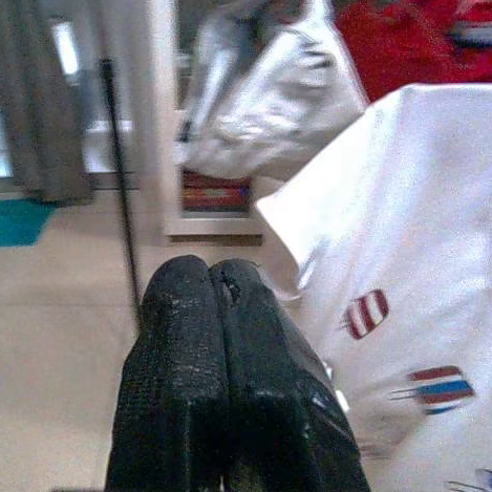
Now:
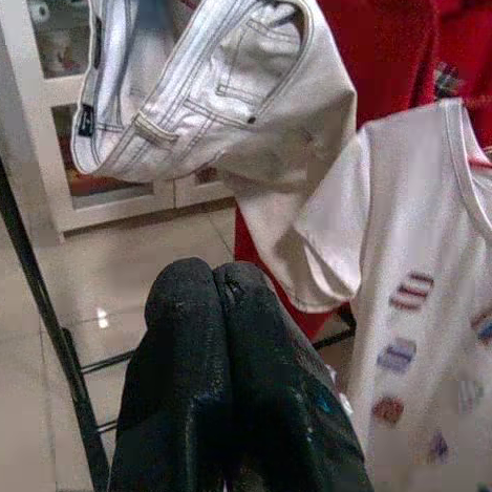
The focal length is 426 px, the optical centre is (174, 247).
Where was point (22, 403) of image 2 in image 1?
[106, 350]
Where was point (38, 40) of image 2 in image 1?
[179, 82]
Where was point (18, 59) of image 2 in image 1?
[162, 95]
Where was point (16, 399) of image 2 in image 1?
[102, 345]
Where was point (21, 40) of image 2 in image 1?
[167, 82]
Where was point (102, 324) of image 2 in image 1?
hidden
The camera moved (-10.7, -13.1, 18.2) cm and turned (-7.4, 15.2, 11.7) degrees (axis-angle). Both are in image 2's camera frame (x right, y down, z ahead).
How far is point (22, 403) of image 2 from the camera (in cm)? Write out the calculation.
In image 1: (106, 350)
Lens distortion: small
With the camera's turn undone = (106, 350) rotated by (7.4, -15.2, -11.7) degrees = (5, 323)
Parallax in y = 323 - 403 = -80 px
Pixels from centre = 323 - 247 = 76 px
Depth = (focal length · move down - pixels from centre · move ahead) / parallax = (426 · (-13.1) - 76 · 18.2) / (-80) = (-5580.6 - 1383.2) / (-80) = -6963.8 / (-80) = 87.0 cm
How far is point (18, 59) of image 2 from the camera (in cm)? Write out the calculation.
In image 1: (162, 95)
Lens distortion: small
With the camera's turn undone = (162, 95) rotated by (7.4, -15.2, -11.7) degrees = (1, 38)
Parallax in y = 38 - 59 = -21 px
Pixels from centre = 38 - 247 = -209 px
Depth = (focal length · move down - pixels from centre · move ahead) / parallax = (426 · (-13.1) - (-209) · 18.2) / (-21) = (-5580.6 - (-3803.8)) / (-21) = -1776.8 / (-21) = 84.6 cm
